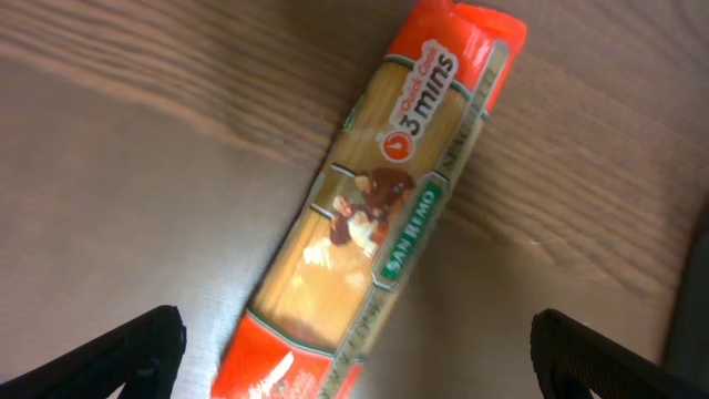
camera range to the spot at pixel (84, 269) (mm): 224
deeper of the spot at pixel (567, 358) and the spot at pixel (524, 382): spot at pixel (524, 382)
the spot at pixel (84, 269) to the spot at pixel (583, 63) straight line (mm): 388
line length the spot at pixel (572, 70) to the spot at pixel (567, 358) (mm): 275
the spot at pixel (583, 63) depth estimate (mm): 284
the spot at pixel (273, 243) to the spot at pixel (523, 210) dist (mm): 192
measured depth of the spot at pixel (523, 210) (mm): 281
